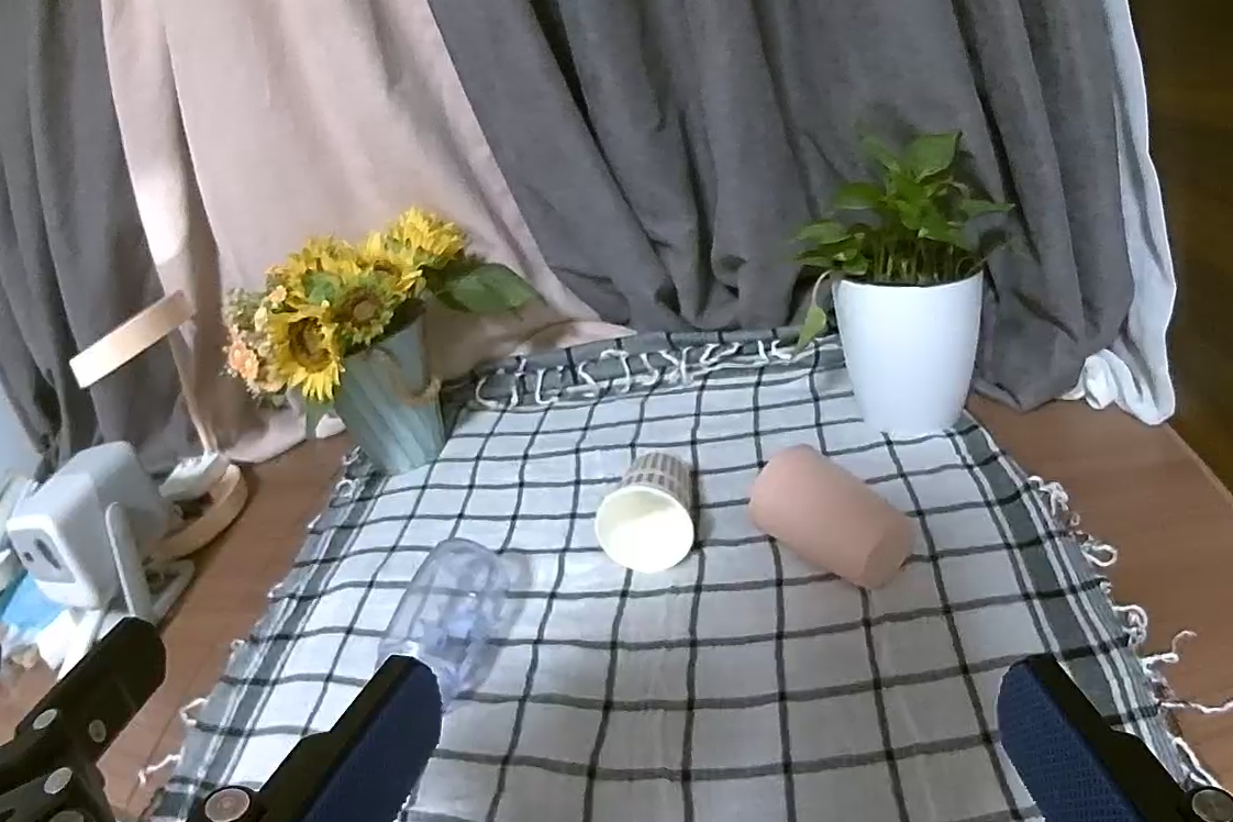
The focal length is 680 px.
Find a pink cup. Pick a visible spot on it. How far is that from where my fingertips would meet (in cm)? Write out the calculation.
Where the fingertips would meet: pixel (723, 650), depth ~ 12.9 cm
Pink cup: pixel (808, 501), depth ~ 46.4 cm
Forward = object depth - fingertip depth = 46.4 - 12.9 = 33.5 cm
Right of the fingertips ~ 6.1 cm
Down from the fingertips ~ -1.1 cm
Straight-line distance = sqrt(forward**2 + right**2 + down**2) = sqrt(33.5**2 + 6.1**2 + (-1.1)**2) = 34.1 cm
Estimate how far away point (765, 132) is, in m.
0.598
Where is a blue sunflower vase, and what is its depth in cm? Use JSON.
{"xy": [387, 398], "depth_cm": 64.7}
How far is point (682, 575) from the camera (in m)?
0.504
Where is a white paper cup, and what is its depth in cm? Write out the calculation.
Pixel: (643, 522)
Edges: (596, 515), (691, 510)
Size in pixels = sqrt((691 - 596)**2 + (515 - 510)**2) = 95 px
Physical size ~ 7.1 cm
Distance from the camera = focal length * physical size / size in pixels = 680 * 7.1 / 95 = 50.8 cm
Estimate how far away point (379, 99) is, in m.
0.583
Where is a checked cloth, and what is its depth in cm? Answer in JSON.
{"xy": [735, 769], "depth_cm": 35.5}
